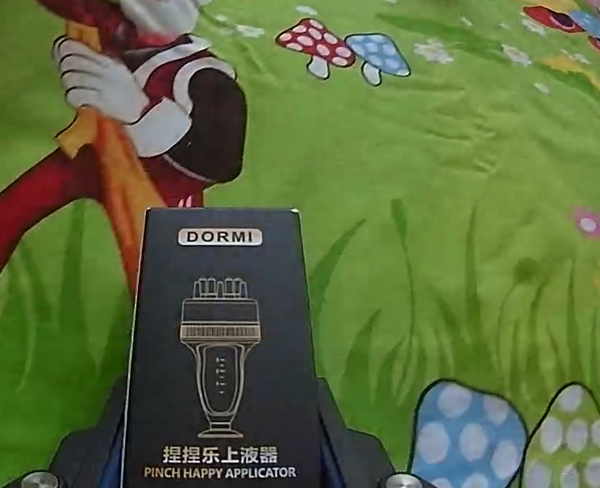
Work out how far point (2, 110) is from point (179, 422). Use a full sentence. Measured in 3D, the distance from point (2, 110) to point (179, 422) is 10.4 cm.
Give me the range from the camera to point (435, 248). Use a full sentence. The z-distance from the camera to point (435, 248) is 17.6 cm.
20 cm — is point (179, 422) closer than that to the camera? Yes
What is the distance between point (435, 248) and point (331, 447), measured point to point? Use a full sentence. The segment joining point (435, 248) and point (331, 447) has a length of 10.3 cm.
Length of the straight line joining point (85, 30) and point (172, 252)? Use a full sentence. The distance of point (85, 30) from point (172, 252) is about 10.0 cm.
Let me know whether point (2, 110) is farther from the camera than 20 cm. No
